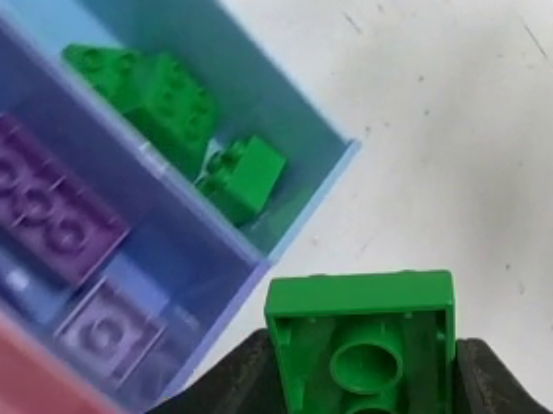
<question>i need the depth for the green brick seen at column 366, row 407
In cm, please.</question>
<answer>Around 13.5 cm</answer>
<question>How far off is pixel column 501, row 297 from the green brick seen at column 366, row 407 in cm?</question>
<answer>Around 34.6 cm</answer>
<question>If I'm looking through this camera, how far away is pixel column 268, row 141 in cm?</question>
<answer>Around 35.4 cm</answer>
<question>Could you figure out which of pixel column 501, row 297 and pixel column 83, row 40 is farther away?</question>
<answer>Pixel column 501, row 297</answer>
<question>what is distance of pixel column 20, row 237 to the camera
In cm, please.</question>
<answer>Around 29.7 cm</answer>
